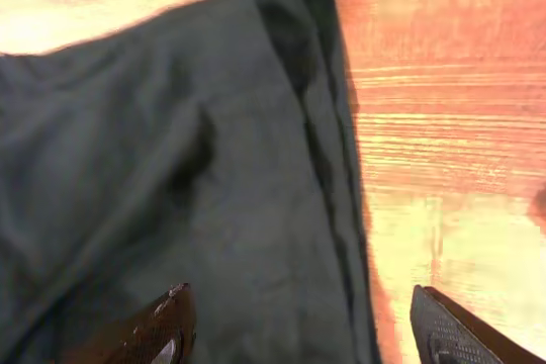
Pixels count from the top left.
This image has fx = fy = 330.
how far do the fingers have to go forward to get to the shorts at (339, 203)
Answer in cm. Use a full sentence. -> Along where the gripper points, the separation between its tips and the shorts at (339, 203) is 9.2 cm.
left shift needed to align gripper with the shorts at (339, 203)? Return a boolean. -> False
